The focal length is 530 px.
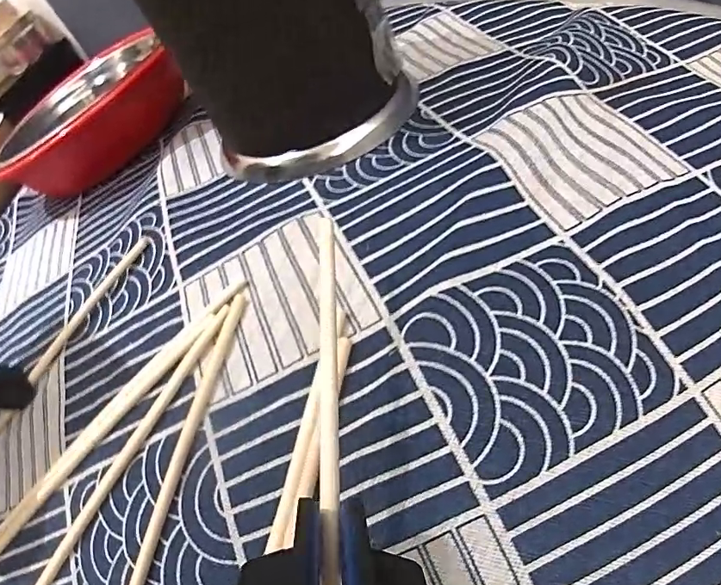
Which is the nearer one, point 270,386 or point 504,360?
point 504,360

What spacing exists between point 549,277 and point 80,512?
196 millimetres

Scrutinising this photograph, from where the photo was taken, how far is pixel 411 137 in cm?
25.6

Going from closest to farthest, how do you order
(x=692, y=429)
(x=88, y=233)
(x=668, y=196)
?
(x=692, y=429) < (x=668, y=196) < (x=88, y=233)

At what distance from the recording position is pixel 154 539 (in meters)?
0.157

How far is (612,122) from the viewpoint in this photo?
22.1 cm

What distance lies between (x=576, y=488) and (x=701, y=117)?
0.193 metres

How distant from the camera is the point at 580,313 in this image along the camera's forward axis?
0.166 meters

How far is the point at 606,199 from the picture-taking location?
19.3 cm

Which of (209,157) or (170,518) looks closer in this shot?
(170,518)

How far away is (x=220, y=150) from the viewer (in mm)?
315

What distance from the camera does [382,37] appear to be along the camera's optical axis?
0.243 metres

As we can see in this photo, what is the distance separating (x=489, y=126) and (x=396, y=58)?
66 millimetres

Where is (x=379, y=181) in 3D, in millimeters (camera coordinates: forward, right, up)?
(241, 9, 51)

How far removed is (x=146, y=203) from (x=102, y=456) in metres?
0.159

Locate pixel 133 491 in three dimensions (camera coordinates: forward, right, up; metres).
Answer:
(0.175, -0.085, -0.073)

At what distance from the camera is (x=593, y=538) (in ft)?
0.395

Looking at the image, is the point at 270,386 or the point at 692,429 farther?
the point at 270,386

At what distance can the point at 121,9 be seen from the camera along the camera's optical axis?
1.588 feet

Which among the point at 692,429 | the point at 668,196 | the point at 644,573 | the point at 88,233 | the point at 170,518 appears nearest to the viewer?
the point at 644,573

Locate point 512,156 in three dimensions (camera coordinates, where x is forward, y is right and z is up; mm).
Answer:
(223, 67, 62)

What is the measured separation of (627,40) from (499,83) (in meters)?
0.094

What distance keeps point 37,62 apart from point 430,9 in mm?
480
